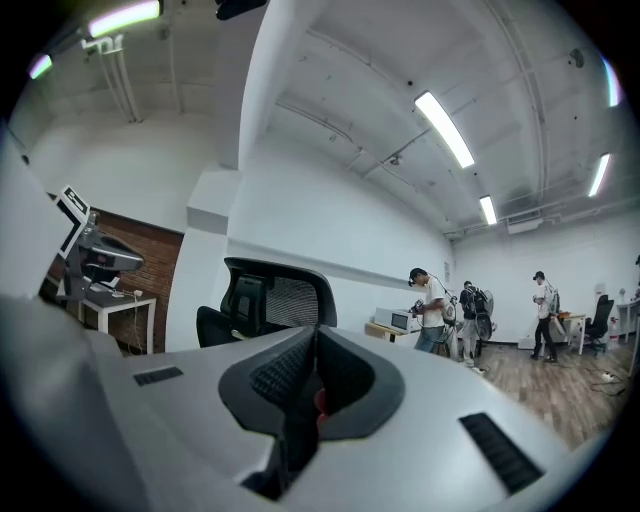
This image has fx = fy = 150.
What's the length of the vector from the surface at column 368, row 200 to the surface at column 427, row 135 (metres)? Round it.
Answer: 1.4m
Which one is more distant from the lens: the surface at column 253, row 123 or the surface at column 338, row 276?
Answer: The surface at column 338, row 276
What's the depth to the chair near column 264, row 300 (metres)? Round it.
Answer: 0.3m
